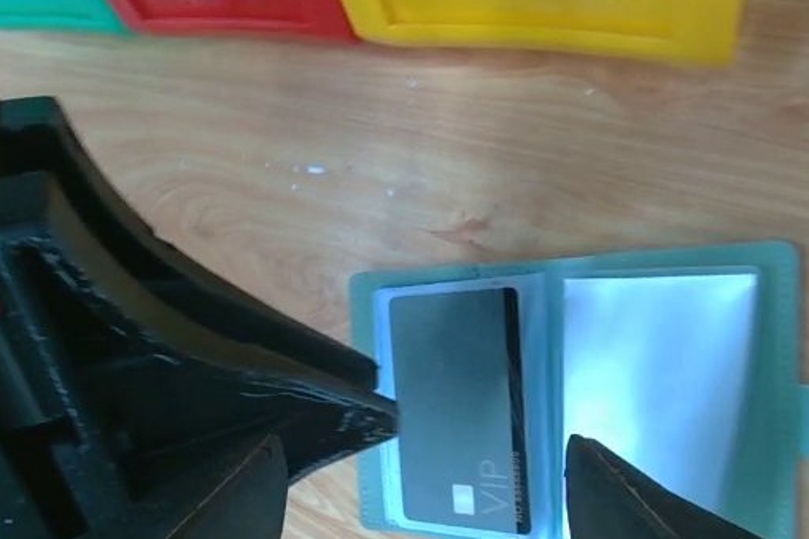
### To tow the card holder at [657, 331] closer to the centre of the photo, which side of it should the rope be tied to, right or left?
Left

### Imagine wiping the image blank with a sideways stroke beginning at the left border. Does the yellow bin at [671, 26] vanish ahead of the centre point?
No

